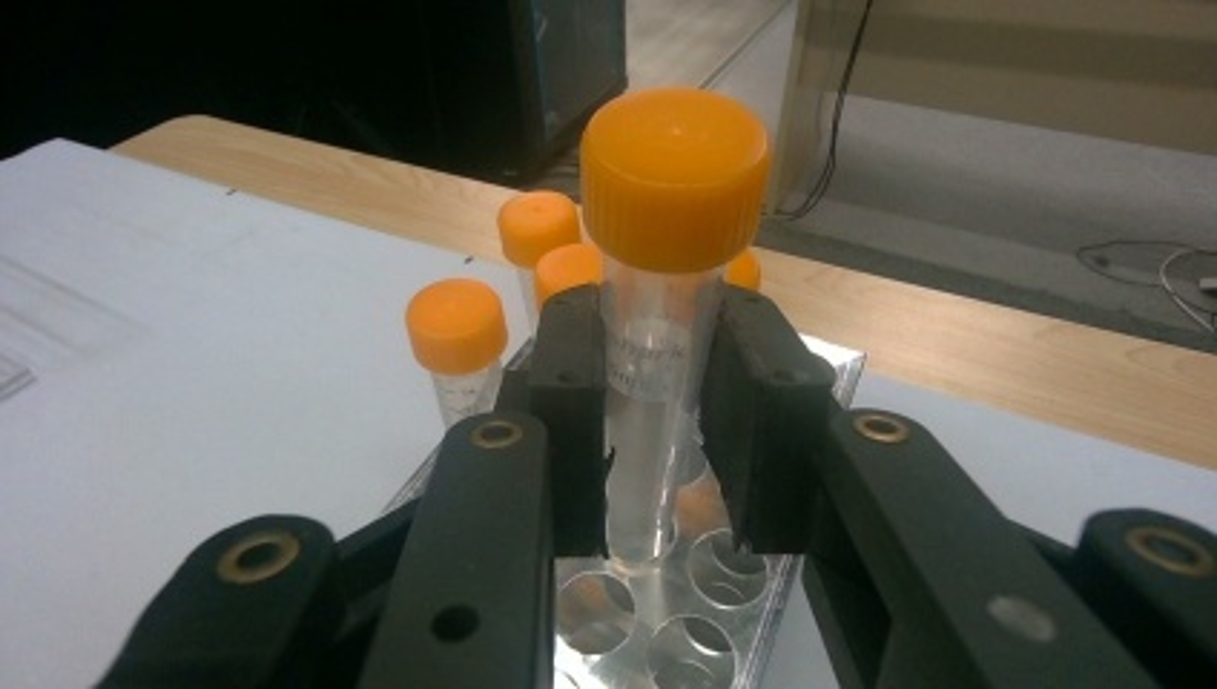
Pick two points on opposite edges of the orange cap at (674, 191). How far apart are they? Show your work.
Real size ≈ 1.9 cm
Opposite edges: (674, 90), (674, 271)
Size in pixels = 271 − 90 = 181 px
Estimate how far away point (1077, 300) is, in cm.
135.6
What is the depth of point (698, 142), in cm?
6.1
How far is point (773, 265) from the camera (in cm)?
37.8
